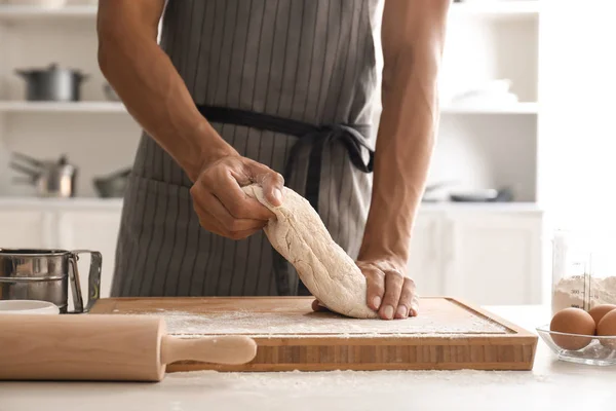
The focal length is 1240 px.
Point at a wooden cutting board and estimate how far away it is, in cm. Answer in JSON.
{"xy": [341, 334], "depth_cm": 141.2}
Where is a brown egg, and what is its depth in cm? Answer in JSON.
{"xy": [572, 327], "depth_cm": 141.6}
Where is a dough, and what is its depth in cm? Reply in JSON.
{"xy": [315, 254], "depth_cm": 159.5}
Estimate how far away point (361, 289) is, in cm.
156.8
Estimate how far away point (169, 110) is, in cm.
168.8
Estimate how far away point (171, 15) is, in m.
1.916
